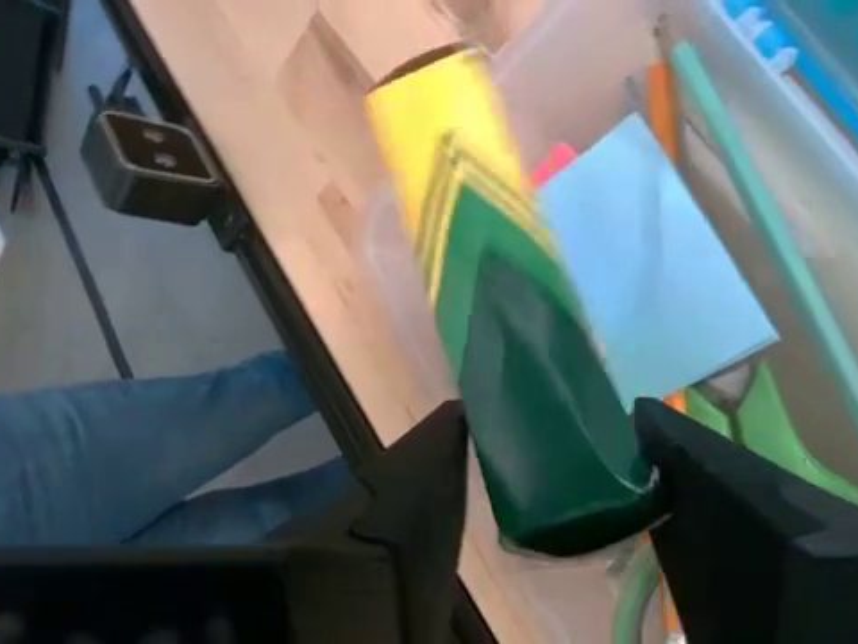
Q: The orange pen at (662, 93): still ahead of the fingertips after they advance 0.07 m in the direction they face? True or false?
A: True
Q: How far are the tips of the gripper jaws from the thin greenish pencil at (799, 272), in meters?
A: Roughly 0.089 m
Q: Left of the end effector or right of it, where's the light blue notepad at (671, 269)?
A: Right
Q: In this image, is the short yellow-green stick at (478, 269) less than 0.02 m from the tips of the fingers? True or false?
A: False
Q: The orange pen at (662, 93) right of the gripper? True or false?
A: True
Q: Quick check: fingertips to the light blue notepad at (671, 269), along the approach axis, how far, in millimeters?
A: Roughly 57 mm
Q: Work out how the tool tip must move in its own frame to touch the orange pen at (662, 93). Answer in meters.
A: Right by 0.038 m; up by 0.060 m; forward by 0.093 m
